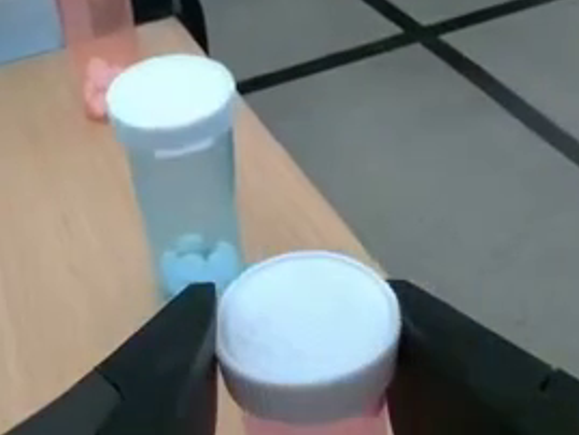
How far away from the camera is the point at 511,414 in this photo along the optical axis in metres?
0.067

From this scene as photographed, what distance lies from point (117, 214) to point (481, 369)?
0.475 ft

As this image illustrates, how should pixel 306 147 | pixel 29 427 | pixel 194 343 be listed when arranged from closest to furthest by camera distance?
pixel 29 427 → pixel 194 343 → pixel 306 147

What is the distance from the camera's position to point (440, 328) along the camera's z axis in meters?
0.088

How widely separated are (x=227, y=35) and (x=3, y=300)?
2089mm

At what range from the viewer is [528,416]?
6.6 centimetres

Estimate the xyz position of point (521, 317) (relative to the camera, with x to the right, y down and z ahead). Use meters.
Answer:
(0.445, 0.192, 1.399)

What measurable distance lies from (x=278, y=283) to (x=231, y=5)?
2332 millimetres

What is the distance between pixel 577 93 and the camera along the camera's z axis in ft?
6.267

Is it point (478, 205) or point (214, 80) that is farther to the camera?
point (478, 205)

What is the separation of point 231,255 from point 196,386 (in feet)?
0.294

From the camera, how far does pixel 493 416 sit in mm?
70

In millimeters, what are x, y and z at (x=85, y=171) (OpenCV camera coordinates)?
(-65, -15, 215)

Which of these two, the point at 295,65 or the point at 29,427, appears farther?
the point at 295,65

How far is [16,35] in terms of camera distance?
34.5 cm

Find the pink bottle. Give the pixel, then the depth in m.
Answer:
[306, 412], 0.094 m

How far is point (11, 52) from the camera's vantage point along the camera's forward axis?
0.348 metres

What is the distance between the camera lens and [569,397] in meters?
0.070
